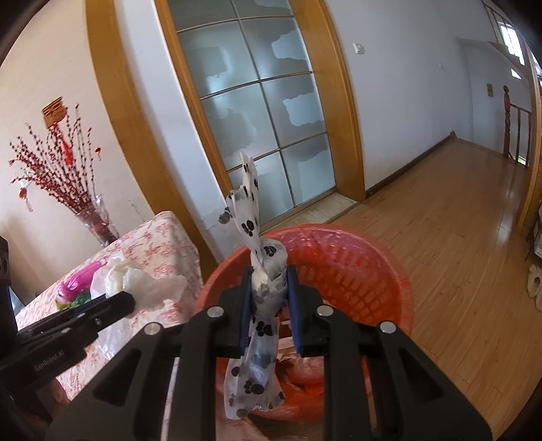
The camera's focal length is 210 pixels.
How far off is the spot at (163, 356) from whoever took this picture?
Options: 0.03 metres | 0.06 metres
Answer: 0.06 metres
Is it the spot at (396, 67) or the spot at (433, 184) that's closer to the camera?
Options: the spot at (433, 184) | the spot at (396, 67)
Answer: the spot at (396, 67)
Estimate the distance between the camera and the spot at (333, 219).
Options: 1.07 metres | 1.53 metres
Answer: 1.53 metres
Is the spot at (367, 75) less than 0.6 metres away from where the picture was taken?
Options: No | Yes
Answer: No
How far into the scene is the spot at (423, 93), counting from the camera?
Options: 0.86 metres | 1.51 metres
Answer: 1.51 metres
